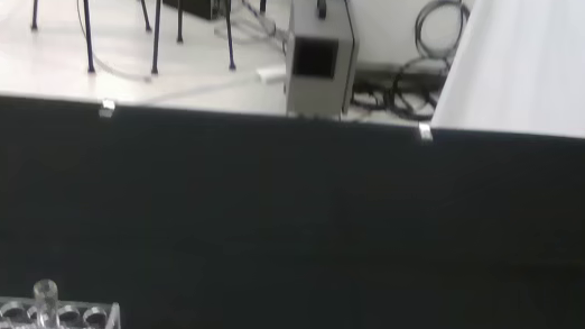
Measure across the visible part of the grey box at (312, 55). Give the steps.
True size ≈ 21.7 cm
Opposite edges: (287, 54), (356, 57)
Size in pixels = √((356 - 287)² + (57 - 54)²) = 69 px
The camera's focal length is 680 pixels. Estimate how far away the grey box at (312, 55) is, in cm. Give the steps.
Distance from the camera = focal length · true size / size in pixels = 680 · 21.7 / 69 = 213.9 cm
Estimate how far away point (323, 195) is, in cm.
93.4
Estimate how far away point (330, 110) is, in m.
2.25
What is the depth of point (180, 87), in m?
2.55
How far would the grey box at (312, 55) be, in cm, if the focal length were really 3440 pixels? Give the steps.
Distance from the camera = focal length · true size / size in pixels = 3440 · 21.7 / 69 = 1081.9 cm
